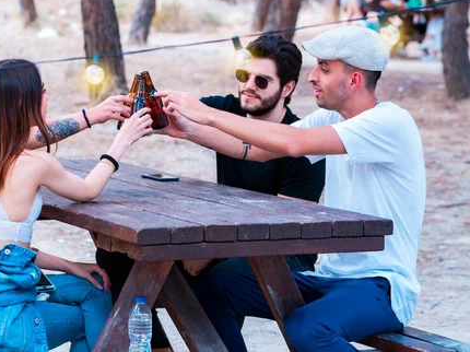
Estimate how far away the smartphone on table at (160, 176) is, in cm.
462.1
